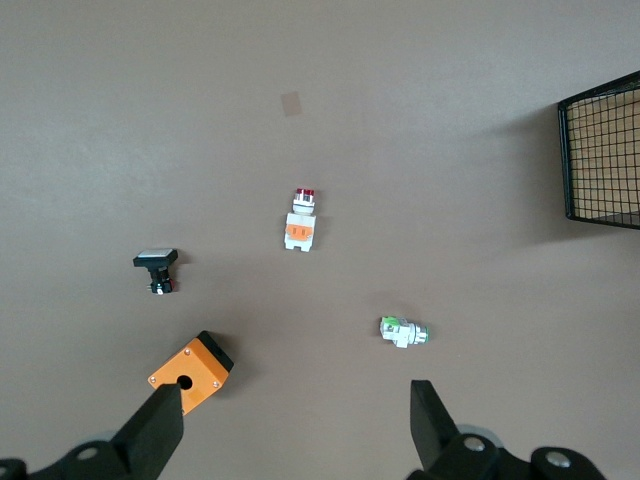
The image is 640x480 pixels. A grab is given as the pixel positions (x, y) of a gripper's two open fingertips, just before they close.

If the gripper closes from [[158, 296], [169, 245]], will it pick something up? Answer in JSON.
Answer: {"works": true}

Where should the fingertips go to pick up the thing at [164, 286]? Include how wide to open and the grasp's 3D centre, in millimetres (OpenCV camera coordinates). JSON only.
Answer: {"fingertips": [[162, 299], [164, 242]], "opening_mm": 84, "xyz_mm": [-228, 38, 551]}

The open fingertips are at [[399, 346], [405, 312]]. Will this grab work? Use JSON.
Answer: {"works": true}

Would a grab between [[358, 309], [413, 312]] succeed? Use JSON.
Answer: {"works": false, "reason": "slips"}

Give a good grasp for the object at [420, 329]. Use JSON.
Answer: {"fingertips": [[375, 332], [430, 329]]}

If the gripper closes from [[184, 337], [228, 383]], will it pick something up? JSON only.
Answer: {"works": true}

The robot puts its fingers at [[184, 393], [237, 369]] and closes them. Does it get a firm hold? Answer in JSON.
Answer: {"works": true}

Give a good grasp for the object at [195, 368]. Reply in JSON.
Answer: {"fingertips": [[181, 340], [227, 382]]}

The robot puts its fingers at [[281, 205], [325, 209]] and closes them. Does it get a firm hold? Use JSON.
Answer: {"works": true}

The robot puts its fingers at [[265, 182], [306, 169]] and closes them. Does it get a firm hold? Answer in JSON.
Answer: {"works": false, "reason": "misses"}

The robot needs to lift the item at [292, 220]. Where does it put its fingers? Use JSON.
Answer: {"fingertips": [[282, 215], [323, 222]]}

